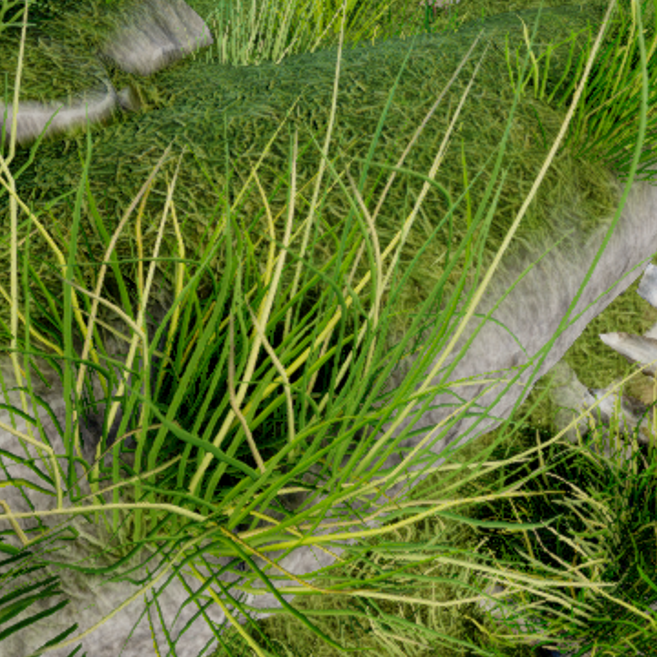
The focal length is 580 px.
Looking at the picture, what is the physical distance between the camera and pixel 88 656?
1.27 m

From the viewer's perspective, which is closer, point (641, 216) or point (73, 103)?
point (73, 103)

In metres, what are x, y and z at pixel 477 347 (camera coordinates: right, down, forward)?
(0.44, 0.06, 1.74)

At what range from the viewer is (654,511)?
264 centimetres

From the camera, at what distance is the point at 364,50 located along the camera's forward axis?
297 cm

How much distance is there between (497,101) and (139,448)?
215 centimetres

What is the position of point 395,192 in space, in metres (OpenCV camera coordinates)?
(0.21, -0.43, 1.92)

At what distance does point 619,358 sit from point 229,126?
2.24 m

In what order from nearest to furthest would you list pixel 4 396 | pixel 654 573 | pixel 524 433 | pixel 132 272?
pixel 4 396 → pixel 132 272 → pixel 654 573 → pixel 524 433

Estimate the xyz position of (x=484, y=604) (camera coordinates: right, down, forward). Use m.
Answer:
(0.69, 1.23, 2.54)

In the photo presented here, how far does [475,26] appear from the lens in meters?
3.54

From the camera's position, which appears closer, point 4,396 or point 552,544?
point 4,396

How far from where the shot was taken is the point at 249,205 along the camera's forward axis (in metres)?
1.75

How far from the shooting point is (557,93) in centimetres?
267

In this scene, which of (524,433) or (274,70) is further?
(524,433)

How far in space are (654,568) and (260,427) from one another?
69.2 inches

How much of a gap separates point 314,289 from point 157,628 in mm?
950

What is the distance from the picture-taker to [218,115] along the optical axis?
211cm

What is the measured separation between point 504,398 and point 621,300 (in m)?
1.62

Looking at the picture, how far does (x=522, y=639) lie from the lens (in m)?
2.57

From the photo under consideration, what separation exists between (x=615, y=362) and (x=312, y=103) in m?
1.99

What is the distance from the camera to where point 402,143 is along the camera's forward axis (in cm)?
215

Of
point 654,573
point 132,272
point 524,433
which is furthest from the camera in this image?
point 524,433
